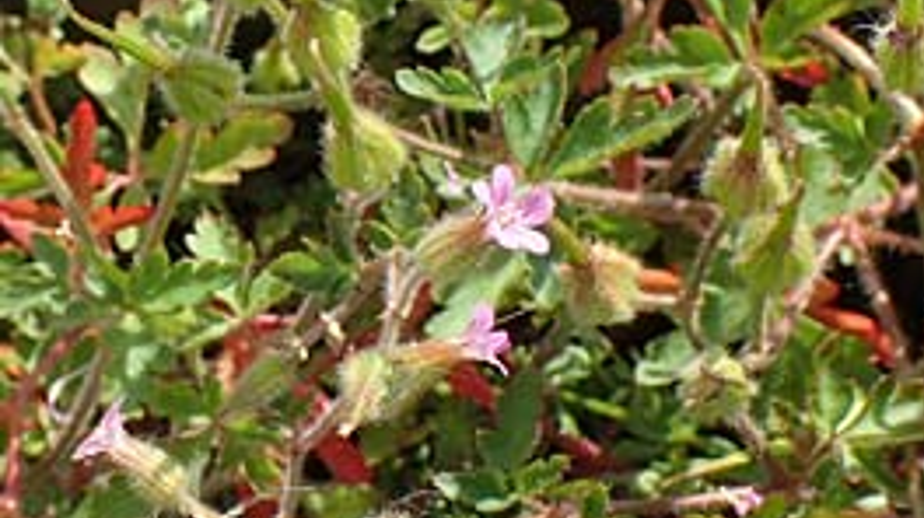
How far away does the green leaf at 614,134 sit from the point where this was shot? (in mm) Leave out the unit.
417
